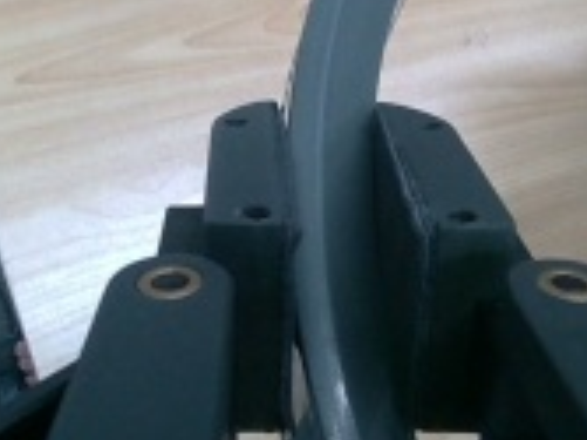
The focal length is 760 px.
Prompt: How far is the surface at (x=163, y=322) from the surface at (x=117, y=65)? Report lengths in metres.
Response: 0.281 m

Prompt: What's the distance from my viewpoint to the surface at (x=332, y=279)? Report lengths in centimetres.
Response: 9.3 cm

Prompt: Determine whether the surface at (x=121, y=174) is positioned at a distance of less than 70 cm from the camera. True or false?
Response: true

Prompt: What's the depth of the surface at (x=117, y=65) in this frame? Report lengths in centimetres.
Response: 33.1 cm

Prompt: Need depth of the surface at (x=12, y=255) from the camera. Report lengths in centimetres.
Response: 29.6 cm

